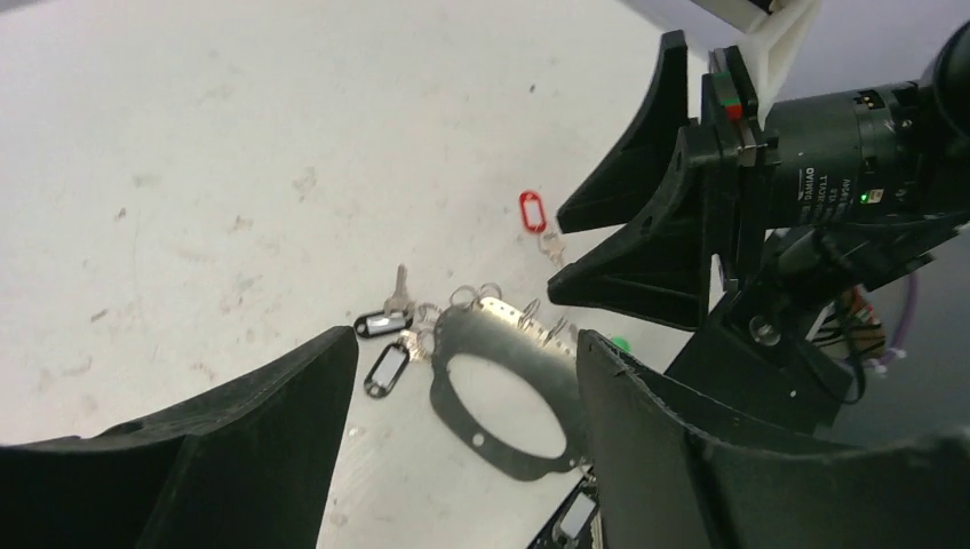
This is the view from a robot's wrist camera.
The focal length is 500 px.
[INFO] the red-tagged key near column 530, row 200 L/R of the fingertips: Right.
[INFO] the red-tagged key near column 530, row 200 along-axis offset from the jaw tips: 0.29 m.
